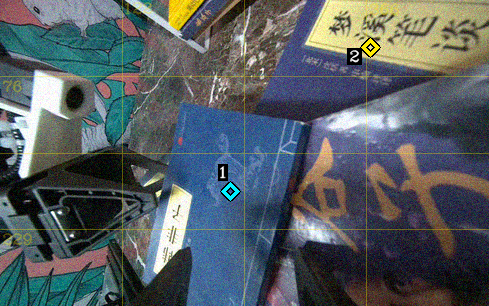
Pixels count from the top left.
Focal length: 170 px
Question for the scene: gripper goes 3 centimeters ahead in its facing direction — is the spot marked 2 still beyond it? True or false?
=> true
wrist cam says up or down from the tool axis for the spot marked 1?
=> up
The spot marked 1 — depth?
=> 12.4 centimeters
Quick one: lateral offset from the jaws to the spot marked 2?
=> right by 7.5 centimeters
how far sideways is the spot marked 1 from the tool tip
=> left by 0.7 centimeters
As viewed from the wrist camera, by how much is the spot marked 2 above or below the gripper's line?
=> up by 9.6 centimeters
